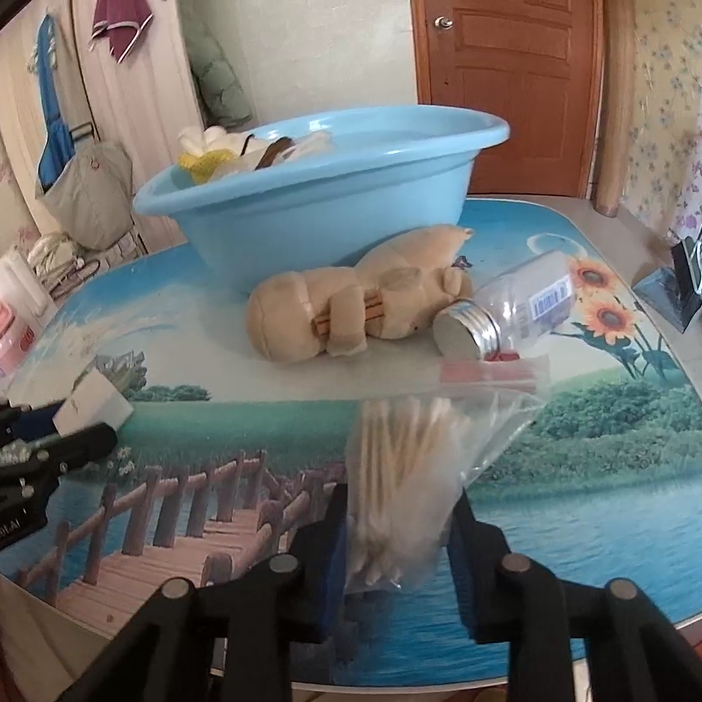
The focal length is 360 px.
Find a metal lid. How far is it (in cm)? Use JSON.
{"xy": [464, 329], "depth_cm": 14.8}
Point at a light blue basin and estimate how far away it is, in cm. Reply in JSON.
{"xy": [356, 180], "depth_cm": 13.7}
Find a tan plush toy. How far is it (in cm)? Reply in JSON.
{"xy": [306, 314], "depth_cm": 15.1}
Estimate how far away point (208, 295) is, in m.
0.238
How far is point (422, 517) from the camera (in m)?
0.108
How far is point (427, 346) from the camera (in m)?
0.182
